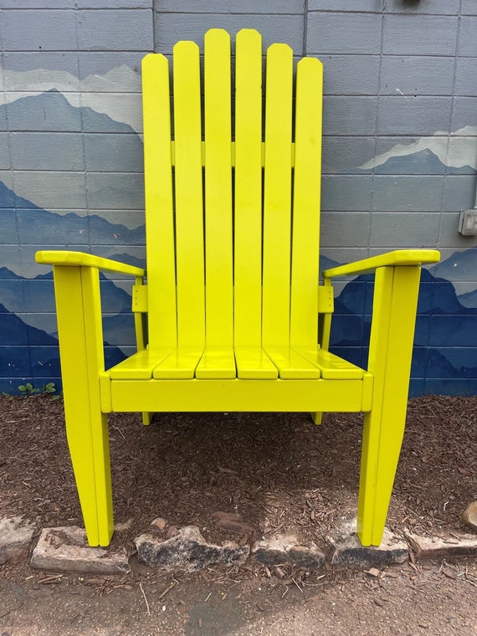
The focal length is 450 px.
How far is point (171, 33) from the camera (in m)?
2.228
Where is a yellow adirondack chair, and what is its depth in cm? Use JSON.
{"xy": [233, 276], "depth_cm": 205.2}
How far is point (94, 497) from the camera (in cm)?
150.6
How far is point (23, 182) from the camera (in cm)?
231.4
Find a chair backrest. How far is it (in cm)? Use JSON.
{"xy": [233, 195], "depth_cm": 213.7}
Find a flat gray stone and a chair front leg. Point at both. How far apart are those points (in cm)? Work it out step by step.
Flat gray stone: at (187, 551), depth ≈ 153.5 cm
Chair front leg: at (84, 397), depth ≈ 144.6 cm
Offset in the image plane ≈ 63.1 cm
Depth offset = 153.5 - 144.6 = 8.9 cm
Distance = √(offset in the image plane² + depth offset²) = √(63.1² + 8.9²) = 63.7 cm
